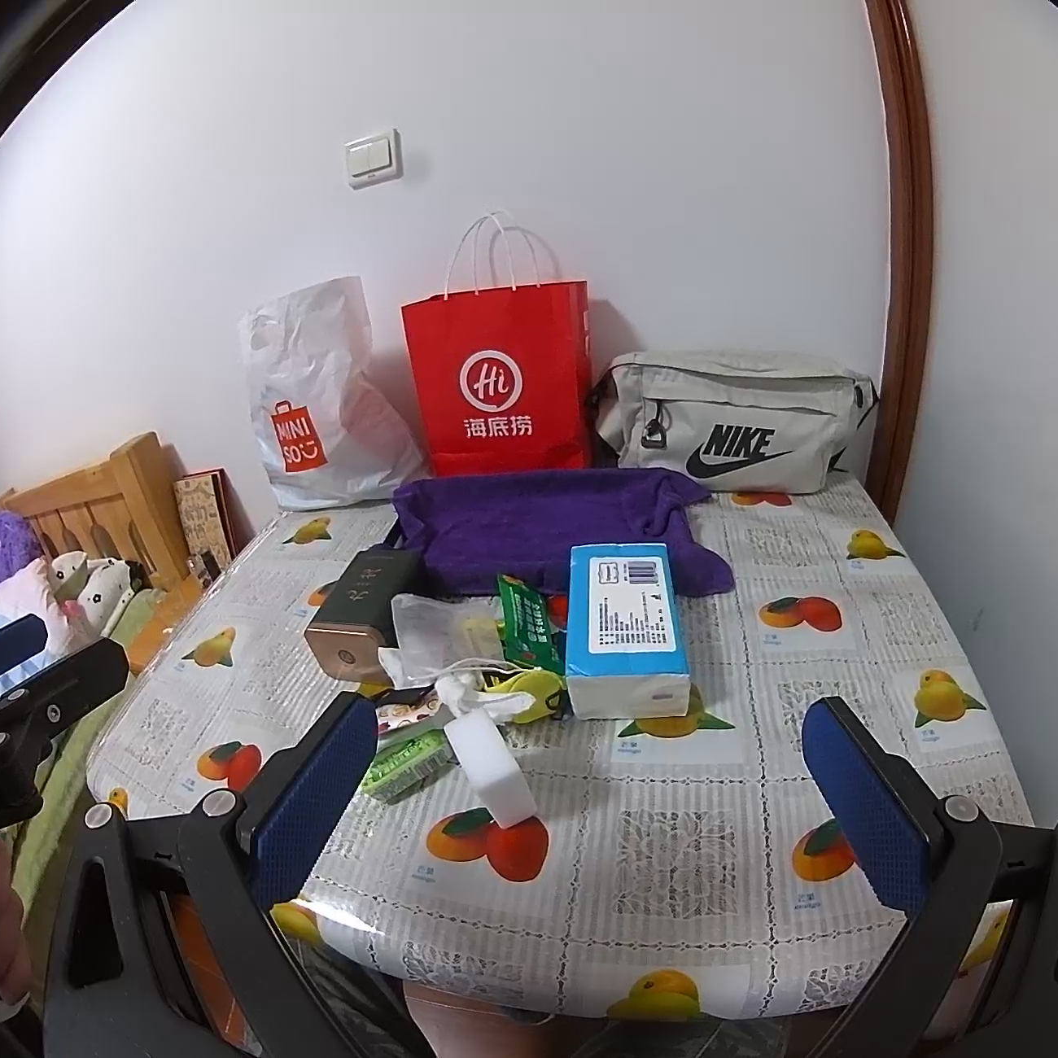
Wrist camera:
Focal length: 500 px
Question: Which way in the image, up or down, should the robot move the red paper bag seen at (500, 358) to put it at the blue tissue box seen at (627, 666)? Format: JSON
Answer: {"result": "down"}

Question: Is the blue tissue box seen at (627, 666) narrow enough relative to a 6cm gripper opening? Format: JSON
Answer: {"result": false}

Question: depth check: moving the red paper bag seen at (500, 358) to the blue tissue box seen at (627, 666), does it go closer to the camera or farther from it? Format: JSON
Answer: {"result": "closer"}

Question: For the red paper bag seen at (500, 358) to reach the white sponge block seen at (483, 754), which depth direction relative to the camera is needed: farther or closer? Format: JSON
Answer: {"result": "closer"}

Question: For the purple towel seen at (474, 531) to reach the white sponge block seen at (483, 754), which depth direction relative to the camera is needed: farther or closer? Format: JSON
Answer: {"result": "closer"}

